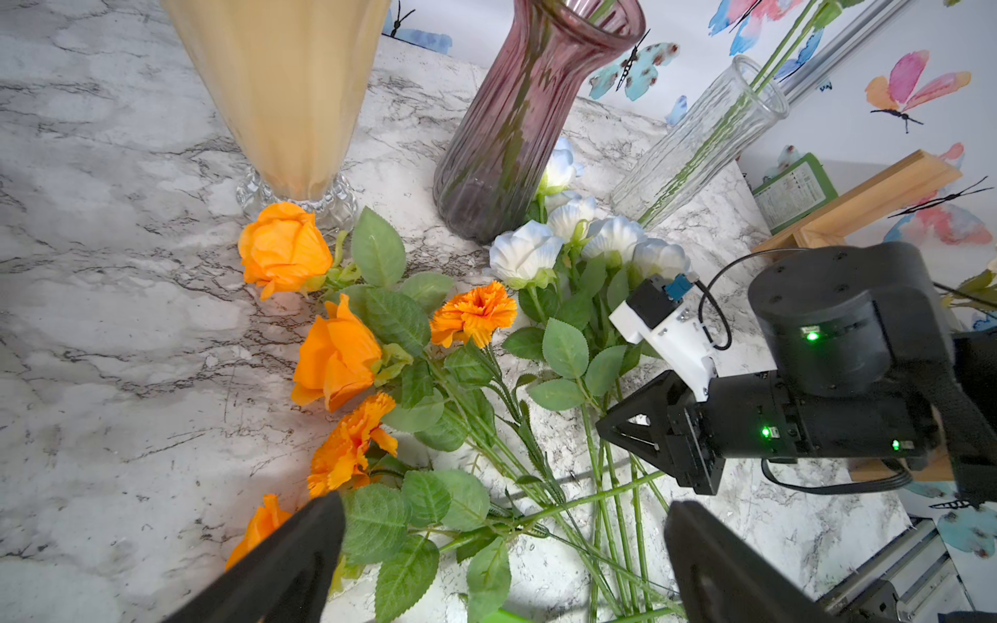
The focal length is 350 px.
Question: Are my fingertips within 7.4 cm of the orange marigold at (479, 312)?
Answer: no

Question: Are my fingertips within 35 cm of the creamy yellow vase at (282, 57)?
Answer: yes

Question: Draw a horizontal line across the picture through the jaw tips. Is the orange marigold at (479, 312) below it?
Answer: no

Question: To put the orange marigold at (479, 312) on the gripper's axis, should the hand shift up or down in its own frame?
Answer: down

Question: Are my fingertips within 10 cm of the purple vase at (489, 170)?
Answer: no

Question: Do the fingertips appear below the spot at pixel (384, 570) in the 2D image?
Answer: no

